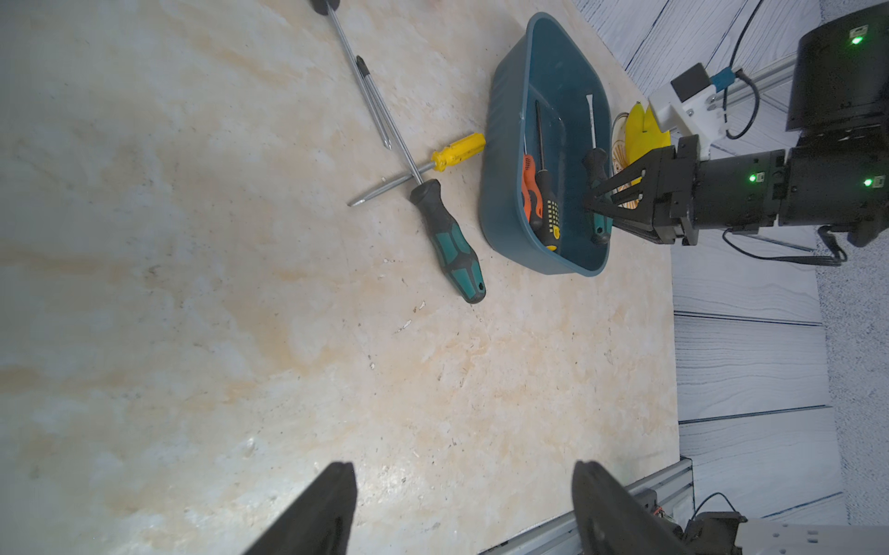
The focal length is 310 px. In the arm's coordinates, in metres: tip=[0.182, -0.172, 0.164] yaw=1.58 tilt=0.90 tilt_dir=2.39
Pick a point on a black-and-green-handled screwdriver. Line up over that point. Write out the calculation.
Black-and-green-handled screwdriver: at (596, 168)
Spot straight below the gripper: (308, 398)
Gap right in the picture ≈ 0.251 m
Gap up in the picture ≈ 0.203 m
Picture right, in the arm's axes = (cos(yaw), sin(yaw)) = (cos(1.58), sin(1.58)) = (-0.009, 1.000)
Picture up, in the arm's axes = (-sin(yaw), cos(yaw)) = (-1.000, -0.009)
Move = gap right × picture right + gap up × picture up = 0.251 × (-0.009, 1.000) + 0.203 × (-1.000, -0.009) = (-0.205, 0.249) m
Goal = tip + move = (0.182, -0.172) + (-0.205, 0.249) = (-0.023, 0.077) m
Distance to move = √((-0.205)² + 0.249²) = 0.323 m
Already lined up (within 0.02 m)? 0.323 ≥ 0.02, so no
